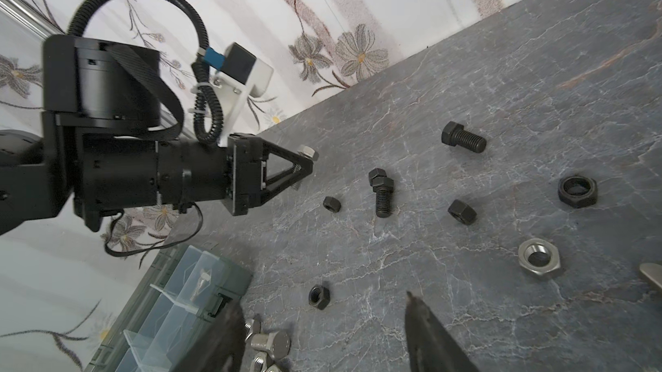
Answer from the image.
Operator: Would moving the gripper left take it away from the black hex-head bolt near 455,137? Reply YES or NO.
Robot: YES.
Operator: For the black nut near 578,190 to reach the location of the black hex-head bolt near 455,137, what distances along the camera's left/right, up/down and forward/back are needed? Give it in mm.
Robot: 53 millimetres left, 44 millimetres up, 82 millimetres forward.
